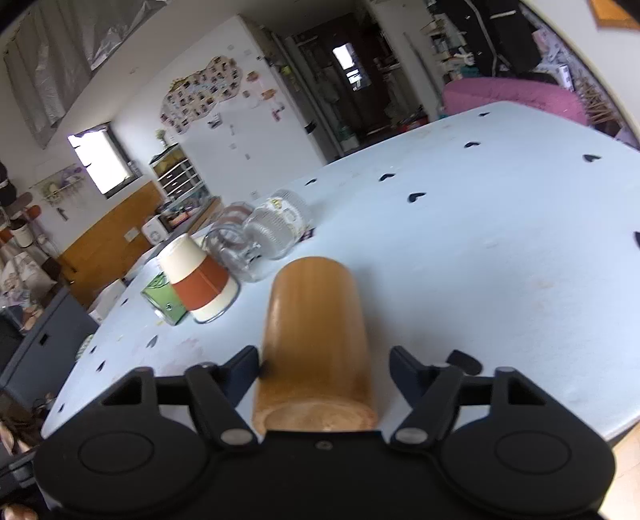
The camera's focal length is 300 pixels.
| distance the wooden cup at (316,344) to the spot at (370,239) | 22.3 cm |
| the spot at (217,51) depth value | 186.6 cm |
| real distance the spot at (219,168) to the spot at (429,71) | 203.6 cm |
